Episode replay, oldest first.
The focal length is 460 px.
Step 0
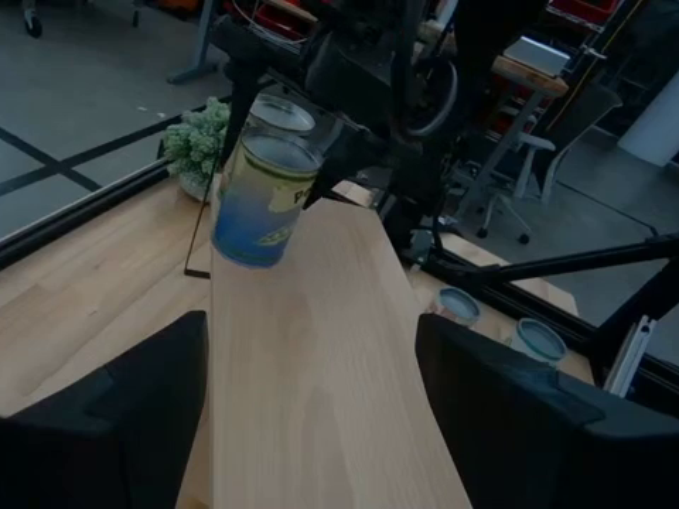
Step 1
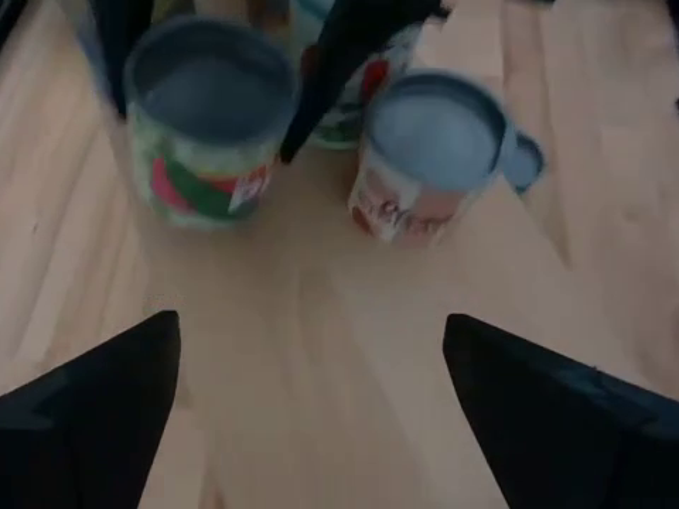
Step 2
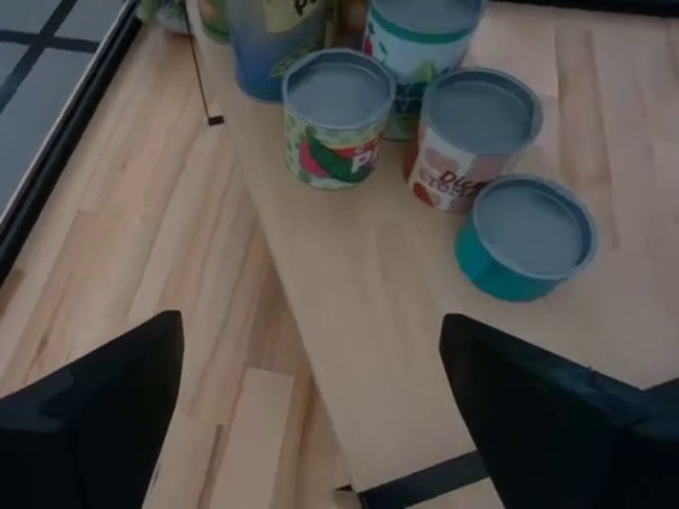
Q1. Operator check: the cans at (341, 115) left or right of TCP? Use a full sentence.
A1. To line up with the cans at (341, 115), the gripper must shift right.

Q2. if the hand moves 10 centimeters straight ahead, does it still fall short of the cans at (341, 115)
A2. Yes

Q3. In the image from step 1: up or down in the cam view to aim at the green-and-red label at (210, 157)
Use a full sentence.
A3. Aiming the end effector at the green-and-red label at (210, 157) requires, in the camera image, a move up.

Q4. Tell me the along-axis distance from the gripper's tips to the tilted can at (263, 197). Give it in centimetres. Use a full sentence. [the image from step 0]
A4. The gripper's remaining advance to be level with the tilted can at (263, 197) is 25.3 centimeters.

